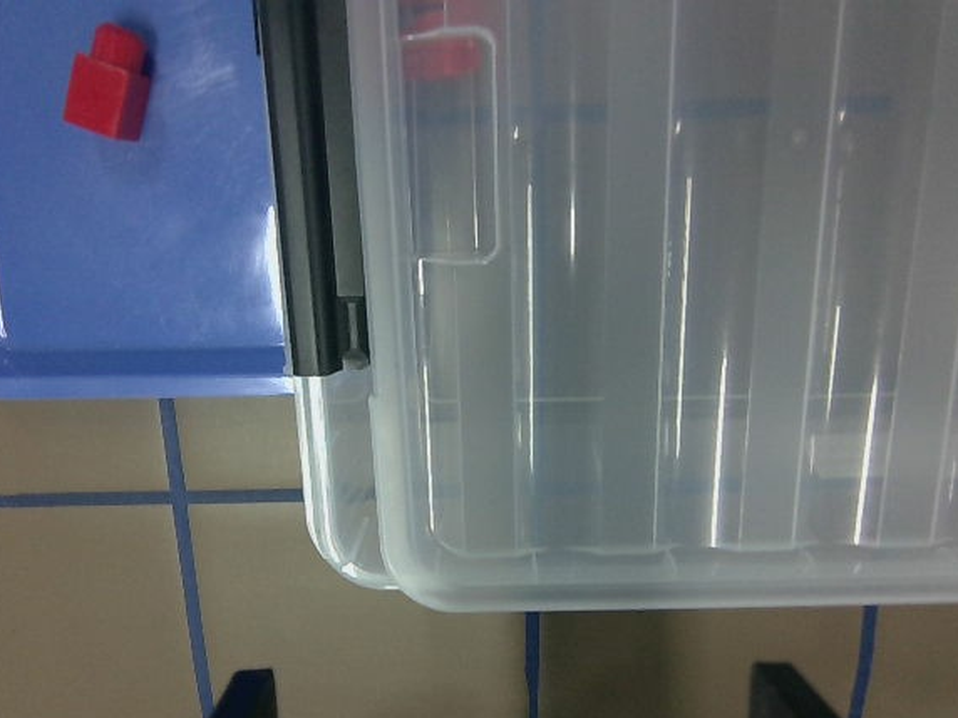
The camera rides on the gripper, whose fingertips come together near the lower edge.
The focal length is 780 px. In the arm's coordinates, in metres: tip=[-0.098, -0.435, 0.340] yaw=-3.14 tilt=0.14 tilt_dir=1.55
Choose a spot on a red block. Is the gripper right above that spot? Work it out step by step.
Red block: pixel (106, 87)
Spot straight below the gripper: (472, 359)
Error right in the image: about -0.199 m
Error up in the image: about 0.161 m
Image right, in the arm's axes = (cos(yaw), sin(yaw)) = (cos(-3.14), sin(-3.14)) = (-1.000, -0.002)
Image up, in the arm's axes = (-sin(yaw), cos(yaw)) = (0.002, -1.000)
Move = error right * image right + error up * image up = -0.199 * (-1.000, -0.002) + 0.161 * (0.002, -1.000) = (0.199, -0.161) m
New position = tip + move = (-0.098, -0.435) + (0.199, -0.161) = (0.101, -0.596) m
Length of the move = sqrt(0.199^2 + (-0.161)^2) = 0.256 m
Lined up (within 0.02 m)? 0.256 >= 0.02, so no
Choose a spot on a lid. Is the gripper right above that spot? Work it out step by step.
Lid: pixel (92, 266)
Spot straight below the gripper: (472, 359)
Error right in the image: about -0.234 m
Error up in the image: about 0.062 m
Image right, in the arm's axes = (cos(yaw), sin(yaw)) = (cos(-3.14), sin(-3.14)) = (-1.000, -0.002)
Image up, in the arm's axes = (-sin(yaw), cos(yaw)) = (0.002, -1.000)
Move = error right * image right + error up * image up = -0.234 * (-1.000, -0.002) + 0.062 * (0.002, -1.000) = (0.234, -0.062) m
New position = tip + move = (-0.098, -0.435) + (0.234, -0.062) = (0.136, -0.497) m
Length of the move = sqrt(0.234^2 + (-0.062)^2) = 0.242 m
Lined up (within 0.02 m)? 0.242 >= 0.02, so no
